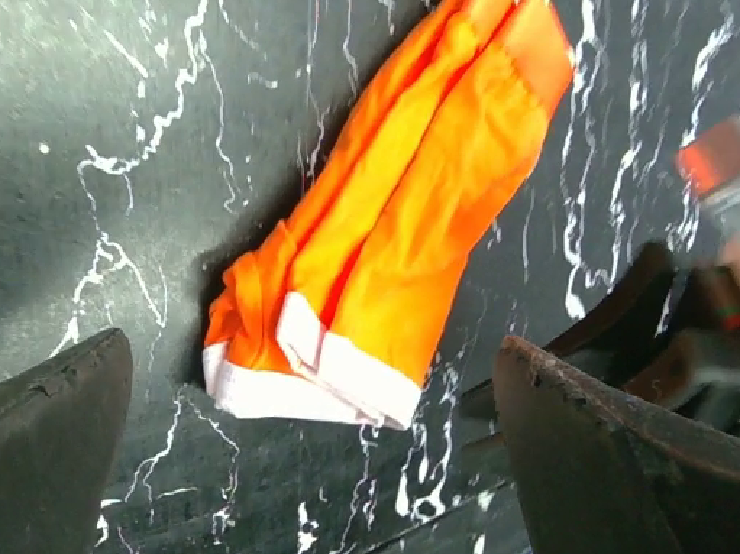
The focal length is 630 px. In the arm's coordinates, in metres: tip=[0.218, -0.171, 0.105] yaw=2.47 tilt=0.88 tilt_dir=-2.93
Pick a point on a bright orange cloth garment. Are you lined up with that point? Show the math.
Bright orange cloth garment: pixel (329, 310)
Where the gripper would land if lowered straight down: (147, 270)
Gap right in the picture: about 0.060 m
Gap up in the picture: about -0.019 m
Picture right, in the arm's axes = (cos(yaw), sin(yaw)) = (cos(2.47), sin(2.47)) = (-0.783, 0.622)
Picture up, in the arm's axes = (-sin(yaw), cos(yaw)) = (-0.622, -0.783)
Move = gap right * picture right + gap up * picture up = 0.060 * (-0.783, 0.622) + (-0.019) * (-0.622, -0.783) = (-0.035, 0.052) m
New position = tip + move = (0.218, -0.171) + (-0.035, 0.052) = (0.183, -0.119) m
Length of the move = sqrt((-0.035)^2 + 0.052^2) = 0.063 m
Lined up (within 0.02 m)? 0.063 >= 0.02, so no
